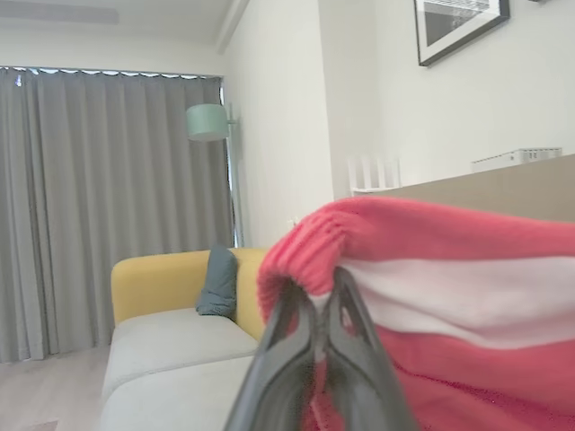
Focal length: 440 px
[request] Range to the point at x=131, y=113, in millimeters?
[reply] The camera sees the point at x=131, y=113 at a depth of 3598 mm.
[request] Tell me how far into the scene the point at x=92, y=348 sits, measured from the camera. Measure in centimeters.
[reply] The camera is separated from the point at x=92, y=348 by 332.3 cm.
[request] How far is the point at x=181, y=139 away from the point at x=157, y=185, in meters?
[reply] The distance separating the point at x=181, y=139 and the point at x=157, y=185 is roughly 0.432 m.
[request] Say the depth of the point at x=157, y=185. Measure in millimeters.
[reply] The distance between the lens and the point at x=157, y=185 is 3612 mm.
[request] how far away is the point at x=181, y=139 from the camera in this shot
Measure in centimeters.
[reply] From the viewpoint of this photo, the point at x=181, y=139 is 371.2 cm away.
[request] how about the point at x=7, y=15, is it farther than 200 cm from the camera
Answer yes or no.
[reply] Yes
